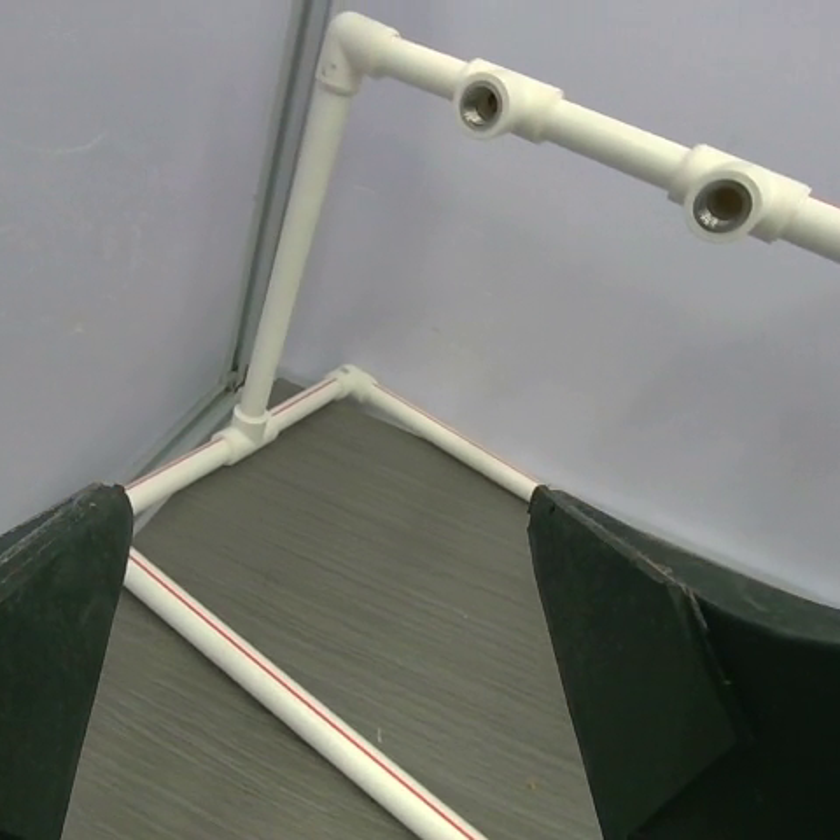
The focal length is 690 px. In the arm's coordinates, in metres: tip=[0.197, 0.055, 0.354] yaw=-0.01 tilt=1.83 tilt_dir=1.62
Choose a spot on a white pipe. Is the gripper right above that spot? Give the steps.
White pipe: at (270, 686)
Going straight down, the gripper lands: below the picture
Gap right in the picture ≈ 0.035 m
Gap up in the picture ≈ 0.165 m
Picture right, in the arm's axes = (cos(yaw), sin(yaw)) = (cos(-0.01), sin(-0.01)) = (1.000, -0.010)
Picture up, in the arm's axes = (-sin(yaw), cos(yaw)) = (0.010, 1.000)
Move = gap right * picture right + gap up * picture up = 0.035 * (1.000, -0.010) + 0.165 * (0.010, 1.000) = (0.037, 0.165) m
Target = tip + move = (0.197, 0.055) + (0.037, 0.165) = (0.234, 0.220) m
Length of the move = sqrt(0.037^2 + 0.165^2) = 0.169 m
Lined up (within 0.02 m)? 0.169 >= 0.02, so no
